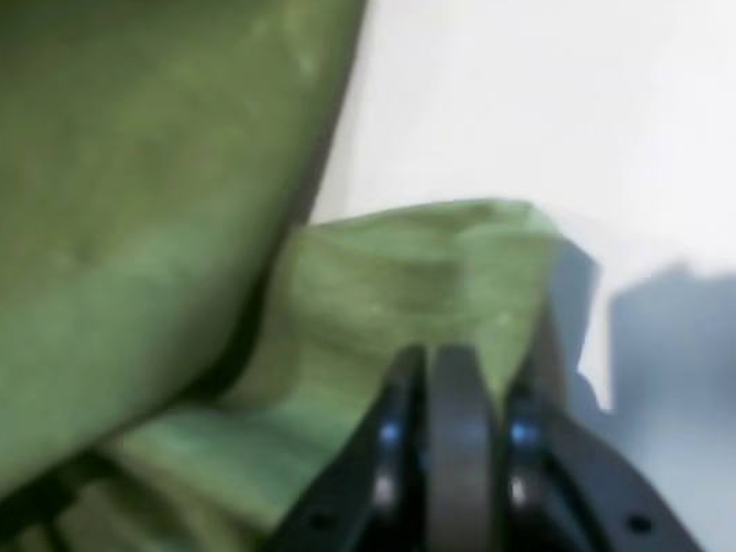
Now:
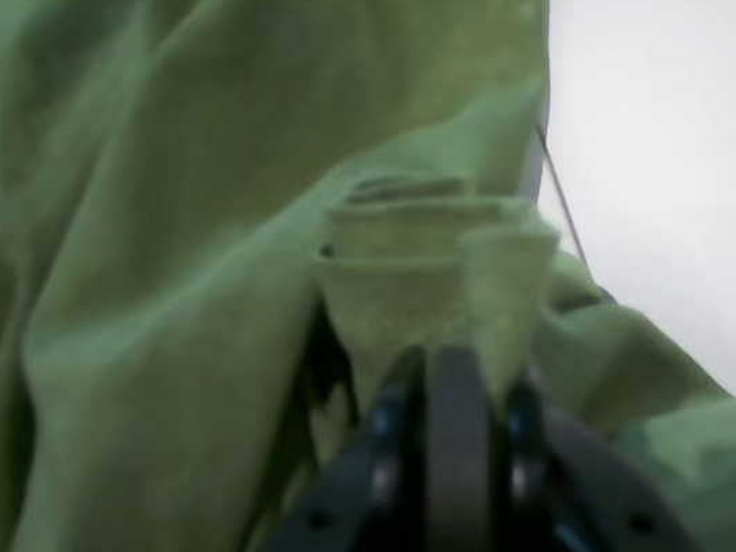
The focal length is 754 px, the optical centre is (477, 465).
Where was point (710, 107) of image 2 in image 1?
out of view
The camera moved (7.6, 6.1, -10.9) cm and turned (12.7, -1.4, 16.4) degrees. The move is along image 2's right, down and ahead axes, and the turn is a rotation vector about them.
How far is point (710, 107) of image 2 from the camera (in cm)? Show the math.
In image 1: out of view, so can't triangulate
Estimated depth ≈ 18.6 cm
